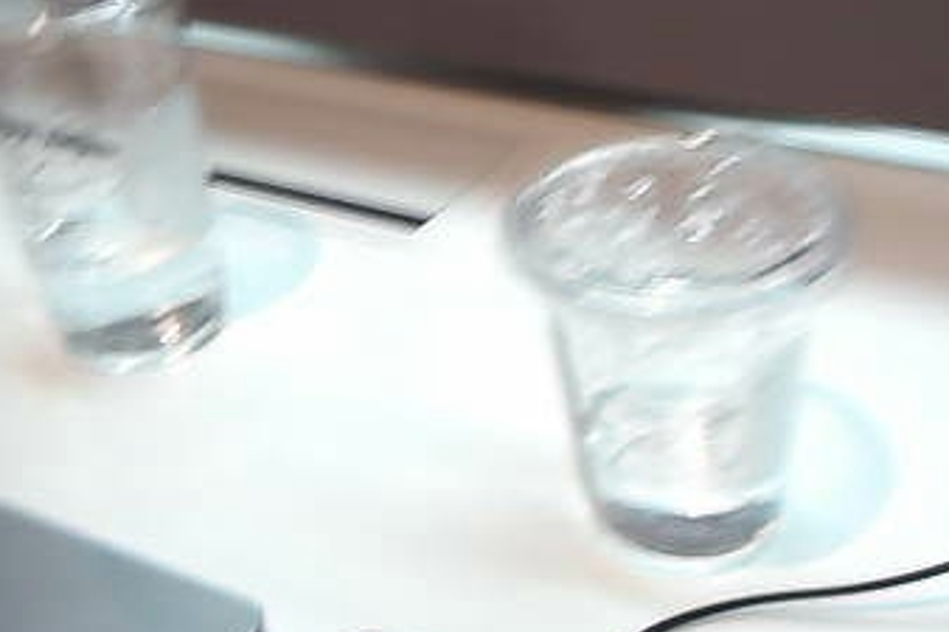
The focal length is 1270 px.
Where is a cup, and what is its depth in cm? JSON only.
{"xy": [675, 251], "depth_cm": 33.3}
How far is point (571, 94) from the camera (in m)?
0.69
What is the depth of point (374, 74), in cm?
72.9
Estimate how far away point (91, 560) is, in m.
0.37
